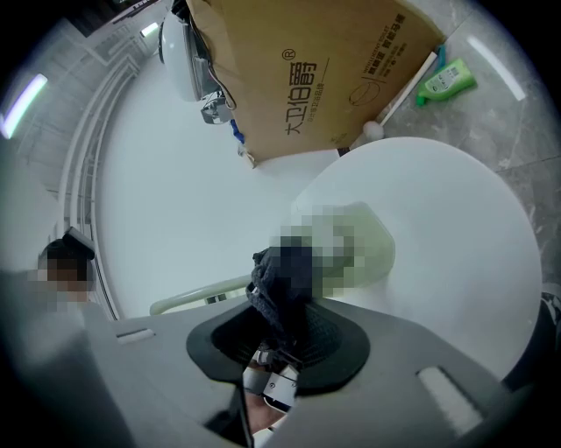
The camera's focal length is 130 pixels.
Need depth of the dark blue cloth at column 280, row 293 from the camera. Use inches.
Along the camera's viewing axis, the dark blue cloth at column 280, row 293 is 3.4 in out.
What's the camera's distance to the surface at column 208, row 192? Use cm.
The surface at column 208, row 192 sits 75.9 cm from the camera.
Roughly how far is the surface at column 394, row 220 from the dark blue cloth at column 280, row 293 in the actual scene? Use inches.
The dark blue cloth at column 280, row 293 lies at a distance from the surface at column 394, row 220 of about 4.6 in.
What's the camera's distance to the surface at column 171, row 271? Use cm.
From the lens, the surface at column 171, row 271 is about 77.1 cm away.
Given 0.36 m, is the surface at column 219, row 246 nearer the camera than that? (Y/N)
N.
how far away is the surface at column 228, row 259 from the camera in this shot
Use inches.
The distance between the lens and the surface at column 228, row 259 is 30.4 in.
